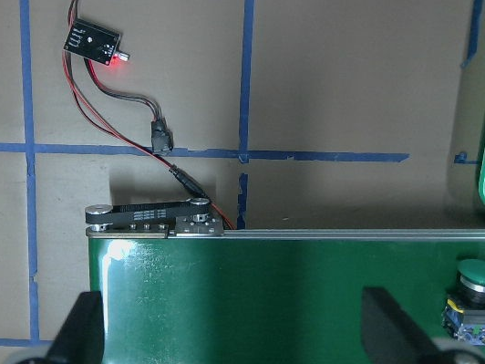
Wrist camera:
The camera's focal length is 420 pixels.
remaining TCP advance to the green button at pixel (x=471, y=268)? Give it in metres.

0.253 m

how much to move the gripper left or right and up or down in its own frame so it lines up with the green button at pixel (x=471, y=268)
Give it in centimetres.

26.1 cm right, then 9.3 cm down

